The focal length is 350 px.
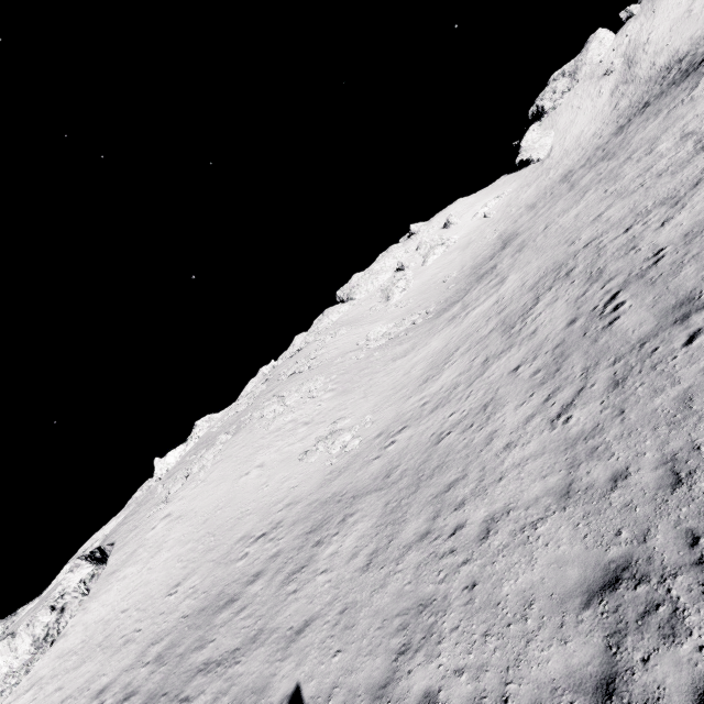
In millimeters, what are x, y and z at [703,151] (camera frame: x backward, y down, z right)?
(-23875, -13616, 23838)

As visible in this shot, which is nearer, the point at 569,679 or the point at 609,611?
the point at 569,679

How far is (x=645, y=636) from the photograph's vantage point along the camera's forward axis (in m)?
5.06

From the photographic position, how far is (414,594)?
8688mm

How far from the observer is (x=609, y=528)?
6.82 m

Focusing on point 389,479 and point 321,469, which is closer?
point 389,479

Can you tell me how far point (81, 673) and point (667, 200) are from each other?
38.6m

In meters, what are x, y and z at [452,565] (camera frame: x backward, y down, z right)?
(-8.68, 5.28, 2.48)

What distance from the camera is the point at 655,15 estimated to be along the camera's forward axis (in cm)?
6856

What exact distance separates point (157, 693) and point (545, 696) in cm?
1319

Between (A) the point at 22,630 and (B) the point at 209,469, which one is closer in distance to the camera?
(A) the point at 22,630

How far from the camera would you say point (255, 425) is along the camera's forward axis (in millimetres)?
32969

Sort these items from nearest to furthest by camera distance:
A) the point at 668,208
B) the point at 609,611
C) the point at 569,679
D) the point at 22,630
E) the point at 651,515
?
the point at 569,679 → the point at 609,611 → the point at 651,515 → the point at 668,208 → the point at 22,630

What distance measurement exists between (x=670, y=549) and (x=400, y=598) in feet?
19.2

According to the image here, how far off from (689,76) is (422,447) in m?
59.9

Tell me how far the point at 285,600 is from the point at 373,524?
3.88 meters

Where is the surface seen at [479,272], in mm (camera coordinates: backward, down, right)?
(-44219, -10018, 15960)

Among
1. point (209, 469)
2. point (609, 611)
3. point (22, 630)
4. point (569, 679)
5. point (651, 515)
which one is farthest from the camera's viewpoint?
point (209, 469)

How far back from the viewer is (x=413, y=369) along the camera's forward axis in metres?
26.6

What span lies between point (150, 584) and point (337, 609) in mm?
16175

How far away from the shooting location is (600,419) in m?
9.52

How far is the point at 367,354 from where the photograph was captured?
3597 centimetres

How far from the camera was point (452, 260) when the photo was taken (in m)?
63.7
